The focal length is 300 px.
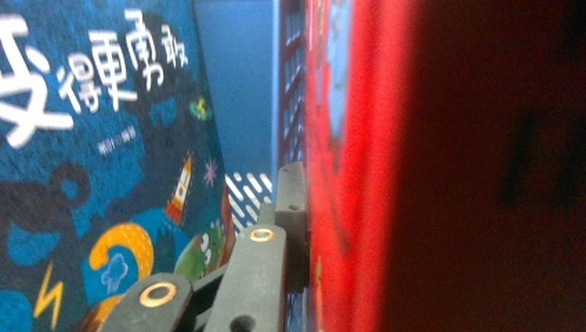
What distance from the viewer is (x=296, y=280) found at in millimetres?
93

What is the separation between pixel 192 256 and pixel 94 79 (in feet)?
0.402

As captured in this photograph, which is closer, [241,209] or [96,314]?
[96,314]

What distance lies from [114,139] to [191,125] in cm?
6.4

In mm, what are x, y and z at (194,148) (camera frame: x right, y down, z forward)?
(-63, -11, 192)

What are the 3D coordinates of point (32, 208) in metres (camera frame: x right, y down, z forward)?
(-0.082, 0.013, 0.094)

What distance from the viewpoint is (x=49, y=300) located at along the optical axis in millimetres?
100

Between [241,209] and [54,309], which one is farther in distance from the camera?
[241,209]

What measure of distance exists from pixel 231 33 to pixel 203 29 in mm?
18

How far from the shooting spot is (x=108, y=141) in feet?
0.403

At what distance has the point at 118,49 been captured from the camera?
0.415ft

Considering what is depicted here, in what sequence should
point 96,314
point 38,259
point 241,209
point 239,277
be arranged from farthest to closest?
point 241,209 > point 96,314 > point 38,259 > point 239,277

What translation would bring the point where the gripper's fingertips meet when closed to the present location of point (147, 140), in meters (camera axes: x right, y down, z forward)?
(-0.080, -0.019, 0.035)

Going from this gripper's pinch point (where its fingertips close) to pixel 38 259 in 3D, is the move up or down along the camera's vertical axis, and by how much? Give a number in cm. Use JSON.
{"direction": "down", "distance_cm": 2.4}

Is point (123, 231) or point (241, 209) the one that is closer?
point (123, 231)

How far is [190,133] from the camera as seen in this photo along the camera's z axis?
0.186 metres

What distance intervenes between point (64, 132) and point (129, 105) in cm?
3.4

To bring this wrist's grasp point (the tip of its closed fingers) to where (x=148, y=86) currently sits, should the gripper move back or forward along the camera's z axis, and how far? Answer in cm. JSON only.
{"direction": "forward", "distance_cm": 3.4}

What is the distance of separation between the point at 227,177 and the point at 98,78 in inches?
5.36

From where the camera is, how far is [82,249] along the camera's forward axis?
0.369ft

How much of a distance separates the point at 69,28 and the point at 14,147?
4.6 cm

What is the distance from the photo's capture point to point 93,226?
0.384ft

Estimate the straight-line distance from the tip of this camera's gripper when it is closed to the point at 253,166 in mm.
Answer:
131

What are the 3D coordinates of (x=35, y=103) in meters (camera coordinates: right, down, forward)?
(-0.081, -0.020, 0.094)

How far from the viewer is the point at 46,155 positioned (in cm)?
9.8

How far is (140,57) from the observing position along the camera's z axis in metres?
0.140

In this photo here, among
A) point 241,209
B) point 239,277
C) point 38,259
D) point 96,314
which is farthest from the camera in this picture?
point 241,209
